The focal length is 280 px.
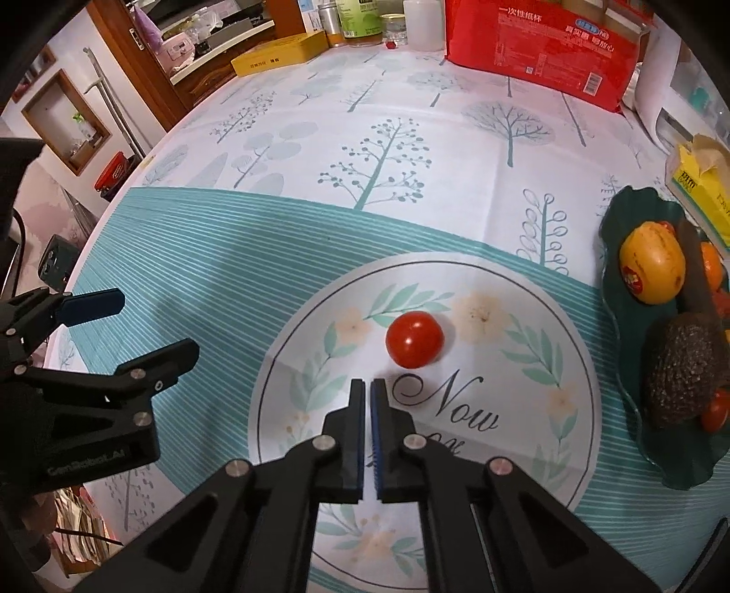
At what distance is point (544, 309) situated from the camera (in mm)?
137

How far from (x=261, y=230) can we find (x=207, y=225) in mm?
62

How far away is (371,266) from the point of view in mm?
163

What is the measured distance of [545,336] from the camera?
13.2 centimetres

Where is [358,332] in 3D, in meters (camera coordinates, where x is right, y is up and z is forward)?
(-0.004, -0.010, 0.150)

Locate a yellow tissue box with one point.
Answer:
(698, 182)

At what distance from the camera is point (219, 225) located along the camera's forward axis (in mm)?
199

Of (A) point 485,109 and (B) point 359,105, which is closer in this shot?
(A) point 485,109

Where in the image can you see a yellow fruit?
[652, 269]

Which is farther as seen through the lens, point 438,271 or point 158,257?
point 158,257

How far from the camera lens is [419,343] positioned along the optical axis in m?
0.123

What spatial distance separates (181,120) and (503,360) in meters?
0.612

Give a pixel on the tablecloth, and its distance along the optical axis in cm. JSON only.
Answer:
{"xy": [524, 456], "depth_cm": 11.3}

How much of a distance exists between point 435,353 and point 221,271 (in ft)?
0.511

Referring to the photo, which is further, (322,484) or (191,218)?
(191,218)

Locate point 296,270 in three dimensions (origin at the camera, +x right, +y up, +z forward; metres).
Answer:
(-0.044, 0.027, 0.170)

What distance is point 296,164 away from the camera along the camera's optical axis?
209mm

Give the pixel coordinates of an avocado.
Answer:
(685, 370)

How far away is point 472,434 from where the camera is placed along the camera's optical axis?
0.402 feet

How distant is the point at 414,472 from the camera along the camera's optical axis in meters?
0.066

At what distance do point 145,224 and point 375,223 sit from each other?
0.872ft

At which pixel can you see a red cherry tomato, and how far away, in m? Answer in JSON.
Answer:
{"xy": [414, 339], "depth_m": 0.123}

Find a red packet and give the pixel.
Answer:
[539,46]
